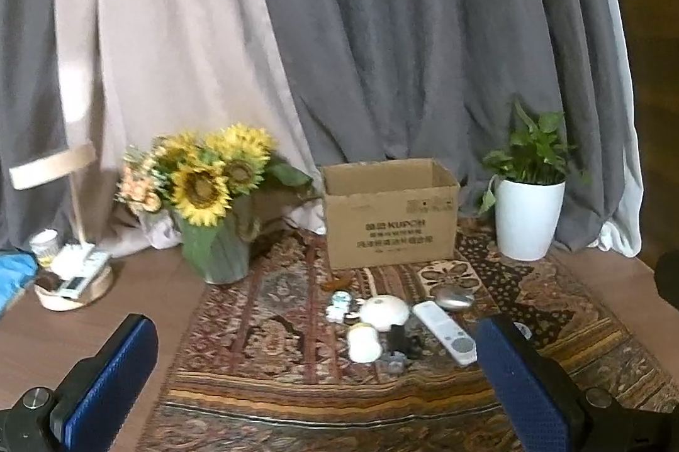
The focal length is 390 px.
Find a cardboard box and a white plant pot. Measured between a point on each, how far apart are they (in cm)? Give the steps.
Cardboard box: pixel (392, 212), depth ≈ 62.9 cm
White plant pot: pixel (525, 209), depth ≈ 59.2 cm
Offset across the image ≈ 23.2 cm
Depth offset = 62.9 - 59.2 = 3.7 cm
Total distance = √(offset across the image² + depth offset²) = √(23.2² + 3.7²) = 23.5 cm
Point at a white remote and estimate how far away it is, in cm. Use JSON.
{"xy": [431, 314], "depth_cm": 51.7}
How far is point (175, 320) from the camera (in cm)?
56.6
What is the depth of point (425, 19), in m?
0.604
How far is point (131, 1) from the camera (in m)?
0.602
